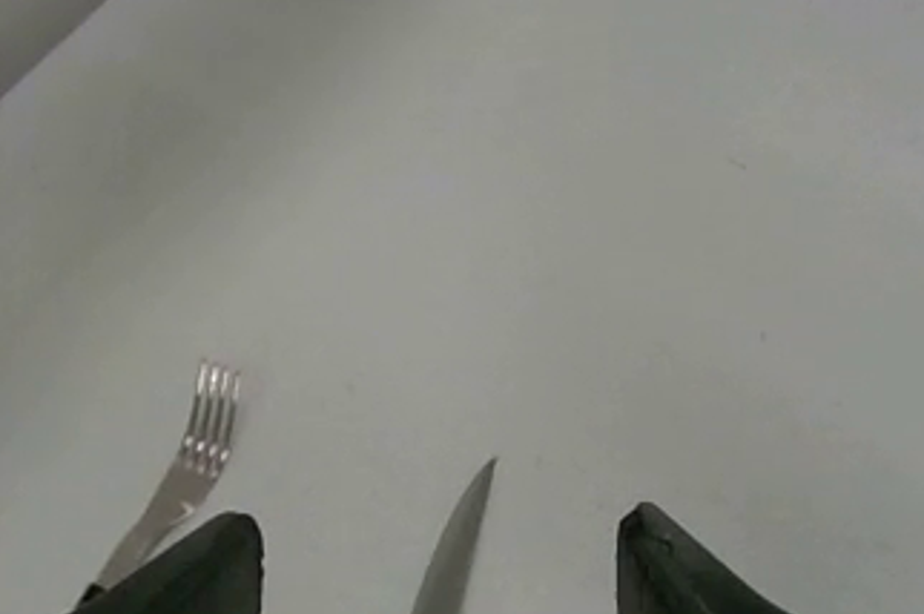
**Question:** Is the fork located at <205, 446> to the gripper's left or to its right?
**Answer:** left

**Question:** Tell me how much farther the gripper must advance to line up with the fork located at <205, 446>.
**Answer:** 19.9 centimeters

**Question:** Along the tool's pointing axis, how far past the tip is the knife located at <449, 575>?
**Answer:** 12.5 centimeters

